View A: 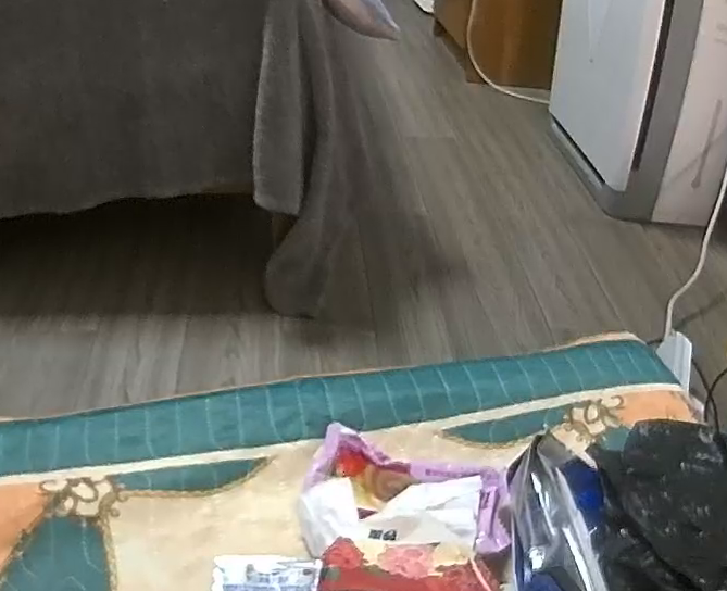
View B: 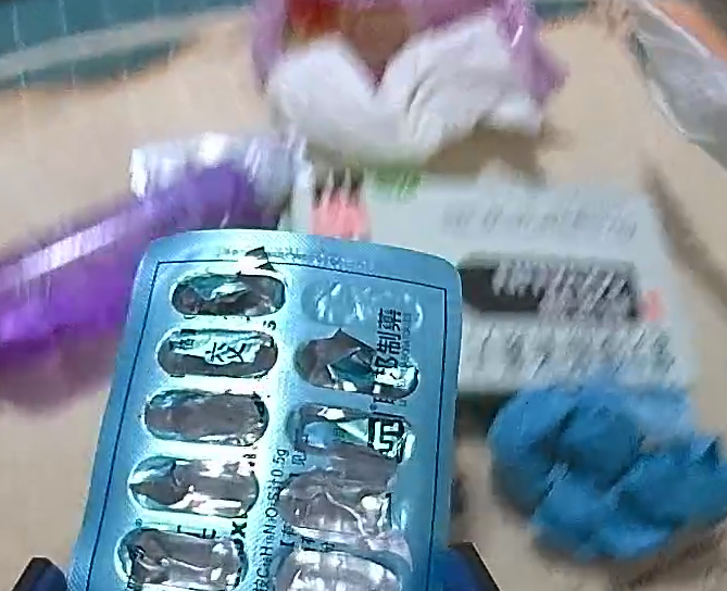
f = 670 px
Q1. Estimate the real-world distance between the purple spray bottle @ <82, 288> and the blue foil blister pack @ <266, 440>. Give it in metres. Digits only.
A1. 0.088

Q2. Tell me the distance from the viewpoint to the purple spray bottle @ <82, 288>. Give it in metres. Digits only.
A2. 0.174

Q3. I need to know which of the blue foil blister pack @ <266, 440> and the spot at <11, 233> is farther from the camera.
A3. spot at <11, 233>

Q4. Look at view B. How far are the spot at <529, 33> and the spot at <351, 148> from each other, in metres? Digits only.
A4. 0.098

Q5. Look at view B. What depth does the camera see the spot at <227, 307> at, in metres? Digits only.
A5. 0.130

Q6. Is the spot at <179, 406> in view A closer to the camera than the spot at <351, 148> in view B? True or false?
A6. False

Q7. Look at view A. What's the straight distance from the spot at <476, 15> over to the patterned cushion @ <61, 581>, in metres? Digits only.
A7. 1.587

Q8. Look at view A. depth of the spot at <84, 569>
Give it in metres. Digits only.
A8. 0.317

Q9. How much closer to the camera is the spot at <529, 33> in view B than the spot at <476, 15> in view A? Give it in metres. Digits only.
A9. 1.306

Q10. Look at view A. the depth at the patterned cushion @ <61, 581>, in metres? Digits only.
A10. 0.310

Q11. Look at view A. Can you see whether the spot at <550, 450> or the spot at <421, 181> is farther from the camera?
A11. spot at <421, 181>

